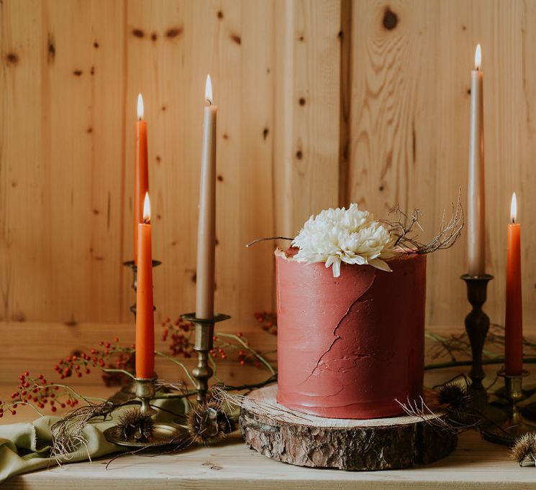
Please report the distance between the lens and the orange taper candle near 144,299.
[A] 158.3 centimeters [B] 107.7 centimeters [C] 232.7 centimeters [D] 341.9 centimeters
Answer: B
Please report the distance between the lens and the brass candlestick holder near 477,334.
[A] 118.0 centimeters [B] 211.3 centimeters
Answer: A
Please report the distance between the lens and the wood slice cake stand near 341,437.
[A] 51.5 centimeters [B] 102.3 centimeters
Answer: B
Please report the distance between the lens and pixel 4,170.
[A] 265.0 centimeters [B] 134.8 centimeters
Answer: B
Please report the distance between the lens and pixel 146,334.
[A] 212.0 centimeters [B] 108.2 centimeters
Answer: B
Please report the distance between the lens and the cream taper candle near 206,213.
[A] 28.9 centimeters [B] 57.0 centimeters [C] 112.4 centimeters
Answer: C
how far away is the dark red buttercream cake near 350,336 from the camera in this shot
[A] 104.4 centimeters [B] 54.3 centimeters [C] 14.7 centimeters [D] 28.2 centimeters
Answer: A
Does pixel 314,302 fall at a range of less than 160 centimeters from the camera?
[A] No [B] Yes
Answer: B
